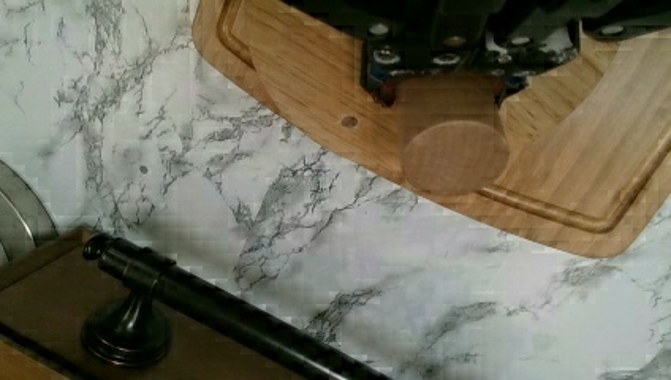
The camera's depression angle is 70 degrees.
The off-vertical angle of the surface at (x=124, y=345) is 28 degrees.
